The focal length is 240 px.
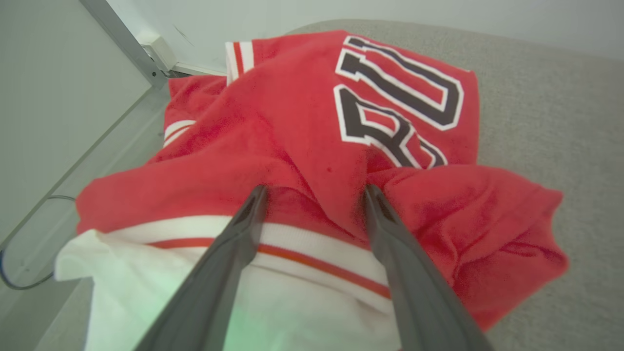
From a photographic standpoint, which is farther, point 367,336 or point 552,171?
point 552,171

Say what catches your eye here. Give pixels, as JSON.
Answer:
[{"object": "loose cable", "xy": [21, 288]}, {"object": "red jersey", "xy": [293, 122]}, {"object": "metal rail", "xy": [122, 39]}]

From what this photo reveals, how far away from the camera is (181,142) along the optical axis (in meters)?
0.13

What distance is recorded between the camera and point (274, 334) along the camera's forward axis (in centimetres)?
8.1

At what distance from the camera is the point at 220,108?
128mm

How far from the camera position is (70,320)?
5.06 inches

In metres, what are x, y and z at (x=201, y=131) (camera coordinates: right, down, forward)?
(-0.060, -0.030, 0.128)

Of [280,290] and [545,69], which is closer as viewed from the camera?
[280,290]

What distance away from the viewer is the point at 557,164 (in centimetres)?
12.7

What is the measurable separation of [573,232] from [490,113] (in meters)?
0.08

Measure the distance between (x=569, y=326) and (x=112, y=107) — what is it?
82.5 cm

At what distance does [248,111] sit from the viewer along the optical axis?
5.01 inches

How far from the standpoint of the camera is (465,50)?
0.611ft

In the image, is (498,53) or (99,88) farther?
(99,88)

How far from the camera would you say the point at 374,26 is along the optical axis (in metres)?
0.22

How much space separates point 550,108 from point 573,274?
11.1cm

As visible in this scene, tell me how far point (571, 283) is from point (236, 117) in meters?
0.18

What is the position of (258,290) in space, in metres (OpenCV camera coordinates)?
(-0.019, 0.038, 0.086)
